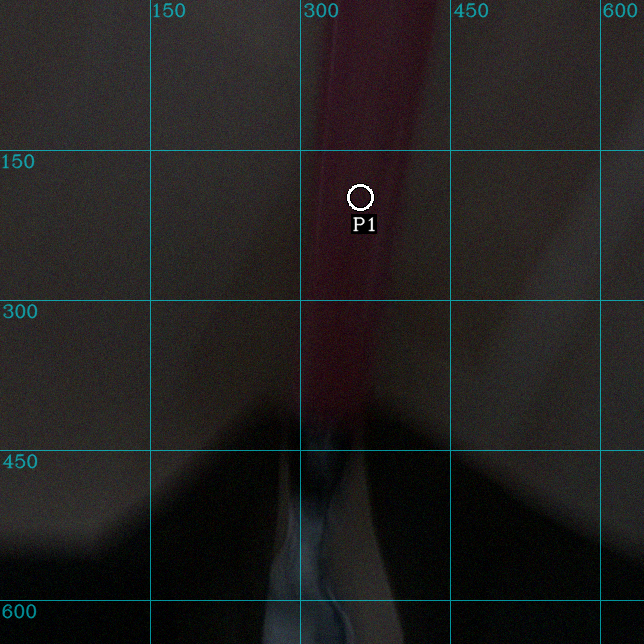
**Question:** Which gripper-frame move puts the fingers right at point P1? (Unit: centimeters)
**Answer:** 0.5 cm to the right, 4.3 cm up, 0.5 cm back.

